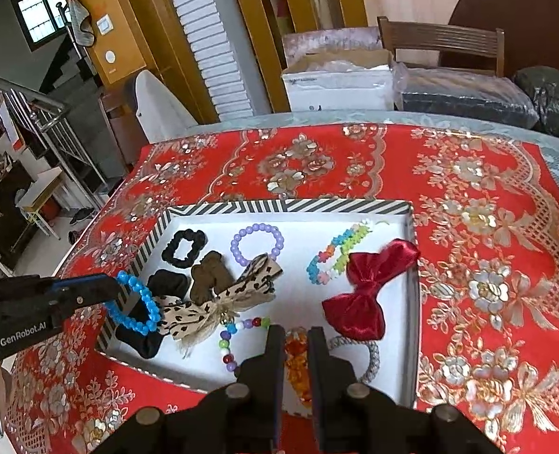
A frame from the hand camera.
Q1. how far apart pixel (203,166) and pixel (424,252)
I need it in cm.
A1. approx. 42.4 cm

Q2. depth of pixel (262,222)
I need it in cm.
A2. approx. 37.5 cm

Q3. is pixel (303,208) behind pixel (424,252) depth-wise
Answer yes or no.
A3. yes

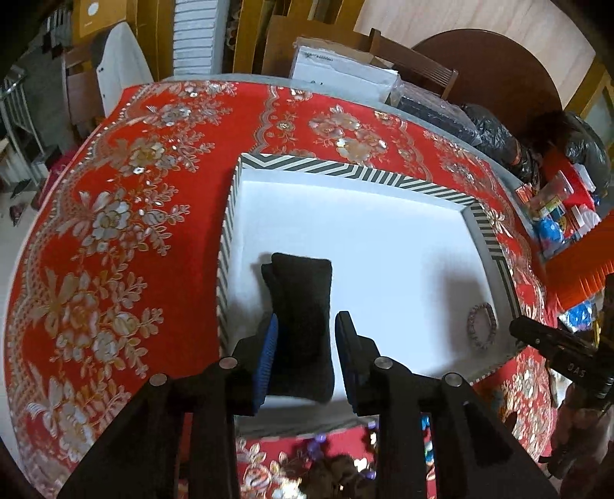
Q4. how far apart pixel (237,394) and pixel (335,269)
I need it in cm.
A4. approx. 15.0 cm

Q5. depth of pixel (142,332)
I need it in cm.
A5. approx. 14.4 cm

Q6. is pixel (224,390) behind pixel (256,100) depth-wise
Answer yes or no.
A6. no

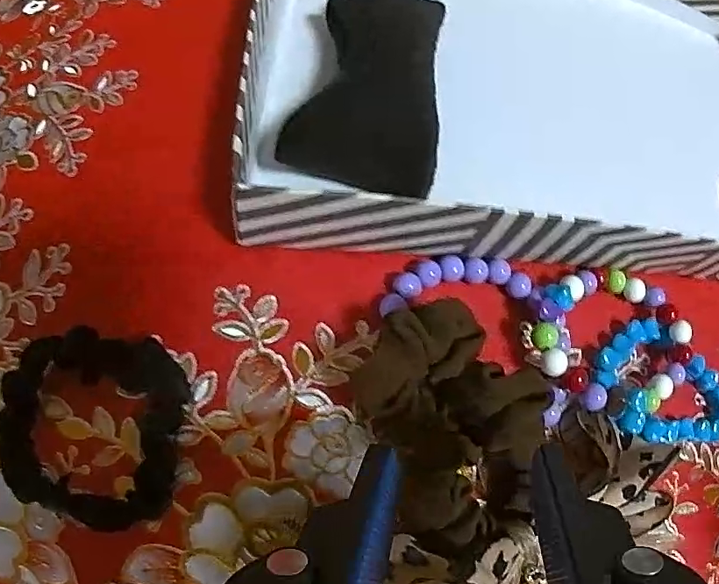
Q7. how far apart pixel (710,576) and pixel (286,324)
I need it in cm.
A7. approx. 19.1 cm

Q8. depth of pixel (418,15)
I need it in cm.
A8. approx. 20.5 cm

